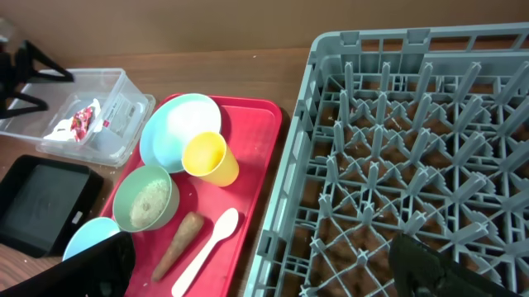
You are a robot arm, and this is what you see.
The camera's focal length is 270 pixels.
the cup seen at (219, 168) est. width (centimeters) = 7.4
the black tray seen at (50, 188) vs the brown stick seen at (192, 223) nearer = brown stick
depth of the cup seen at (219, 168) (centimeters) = 40.2
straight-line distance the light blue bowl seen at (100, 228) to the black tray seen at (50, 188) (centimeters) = 23.9
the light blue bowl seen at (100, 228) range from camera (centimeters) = 47.0
